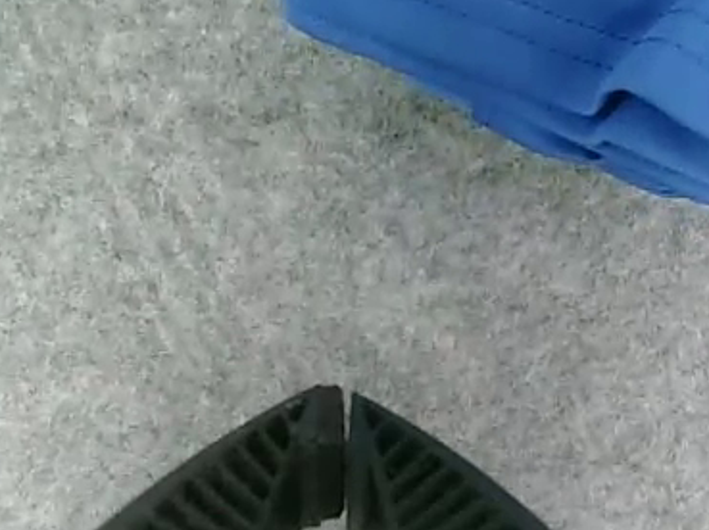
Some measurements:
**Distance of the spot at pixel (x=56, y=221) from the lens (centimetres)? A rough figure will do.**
It's about 24 cm away.

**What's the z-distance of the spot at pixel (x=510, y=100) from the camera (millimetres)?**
Looks like 181 mm.

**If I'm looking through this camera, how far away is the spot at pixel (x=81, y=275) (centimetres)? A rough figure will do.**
It's about 24 cm away.

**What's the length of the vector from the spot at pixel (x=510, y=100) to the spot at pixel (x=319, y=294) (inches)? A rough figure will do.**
My estimate is 3 in.

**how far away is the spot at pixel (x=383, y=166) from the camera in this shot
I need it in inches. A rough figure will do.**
The camera is 9 in from the spot at pixel (x=383, y=166).

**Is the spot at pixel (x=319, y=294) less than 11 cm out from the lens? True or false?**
False

